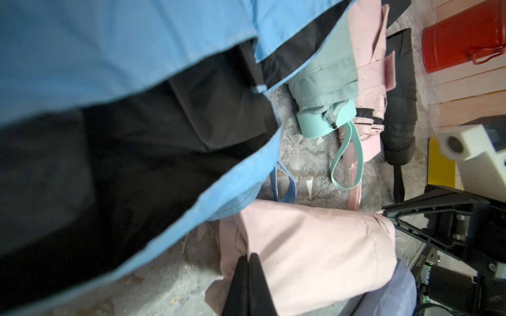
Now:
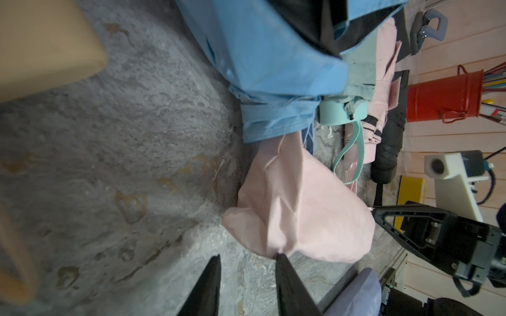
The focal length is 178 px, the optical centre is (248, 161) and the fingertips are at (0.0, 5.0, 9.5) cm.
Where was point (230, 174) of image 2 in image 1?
[201, 238]
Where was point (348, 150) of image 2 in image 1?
[345, 149]
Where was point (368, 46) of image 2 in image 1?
[338, 38]
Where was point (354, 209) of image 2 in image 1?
[353, 242]
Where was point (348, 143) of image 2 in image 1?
[344, 142]
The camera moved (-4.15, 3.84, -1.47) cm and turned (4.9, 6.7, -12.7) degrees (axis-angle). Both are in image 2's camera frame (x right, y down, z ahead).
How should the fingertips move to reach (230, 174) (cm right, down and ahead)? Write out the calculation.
Same point in image 1: (201, 238)
Lens distortion: small
Corrected for the turn = (201, 238) rotated by (-4.9, -6.7, 12.7) degrees = (156, 245)
Disparity in x = 156 - 230 = -74 px
Pixels from centre = 156 - 248 = -92 px
Depth = (focal length · move right - pixels from centre · move ahead) / disparity = (178 · (-4.15) - (-92) · (-1.47)) / (-74) = (-738.7 - 135.24) / (-74) = -873.94 / (-74) = 11.8 cm
Right of the camera = (x - centre x) · depth / focal length = (230 - 248) · 11.8 / 178 = -1.2 cm
Down from the camera = (y - centre y) · depth / focal length = (174 - 161) · 11.8 / 178 = 0.9 cm
From the fingertips = (right, down, depth) - fingertips = (-1.2, 0.9, 11.8) - (0.0, 5.0, 9.5) = (-1.2, -4.1, 2.3) cm
Between the fingers? no
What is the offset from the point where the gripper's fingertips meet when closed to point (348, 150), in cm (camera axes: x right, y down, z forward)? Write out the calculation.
Same point in image 1: (345, 149)
Lens distortion: small
Corrected for the turn = (345, 149) rotated by (-4.9, -6.7, 12.7) degrees = (318, 183)
Disparity in y = 183 - 150 = 33 px
Pixels from centre = 183 - 161 = 22 px
Depth = (focal length · move down - pixels from centre · move ahead) / disparity = (178 · 3.84 - 22 · (-1.47)) / 33 = (683.52 - (-32.34)) / 33 = 715.86 / 33 = 21.7 cm
Right of the camera = (x - centre x) · depth / focal length = (348 - 248) · 21.7 / 178 = 12.2 cm
Down from the camera = (y - centre y) · depth / focal length = (150 - 161) · 21.7 / 178 = -1.3 cm
From the fingertips = (right, down, depth) - fingertips = (12.2, -1.3, 21.7) - (0.0, 5.0, 9.5) = (12.2, -6.3, 12.2) cm
Between the fingers? no
